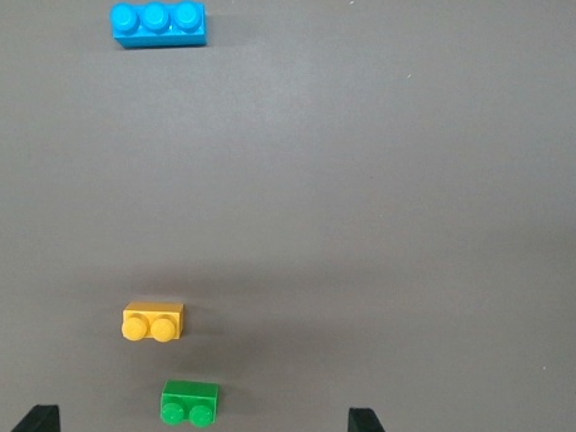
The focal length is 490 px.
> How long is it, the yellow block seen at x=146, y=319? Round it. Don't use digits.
Six centimetres.
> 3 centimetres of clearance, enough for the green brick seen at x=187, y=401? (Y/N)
N.
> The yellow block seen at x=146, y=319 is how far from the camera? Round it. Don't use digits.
Fifty-three centimetres.
